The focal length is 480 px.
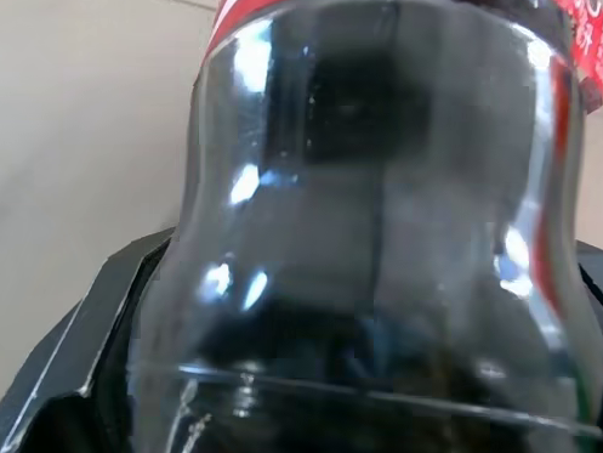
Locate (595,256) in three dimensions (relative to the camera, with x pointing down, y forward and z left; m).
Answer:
(0.005, 0.075, -0.046)

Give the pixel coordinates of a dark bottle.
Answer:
(394, 216)

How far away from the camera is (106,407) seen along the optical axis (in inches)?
2.40

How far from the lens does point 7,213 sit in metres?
0.106

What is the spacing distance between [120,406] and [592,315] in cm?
6.6

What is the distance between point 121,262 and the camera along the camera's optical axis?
0.238 ft

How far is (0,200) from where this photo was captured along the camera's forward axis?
0.352 feet

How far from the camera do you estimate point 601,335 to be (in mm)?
67

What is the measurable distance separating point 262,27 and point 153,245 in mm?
37

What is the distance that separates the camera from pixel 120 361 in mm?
63

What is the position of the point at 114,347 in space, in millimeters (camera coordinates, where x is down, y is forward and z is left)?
(16, 63, 25)

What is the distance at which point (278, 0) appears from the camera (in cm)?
6.8

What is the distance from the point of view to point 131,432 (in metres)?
0.060
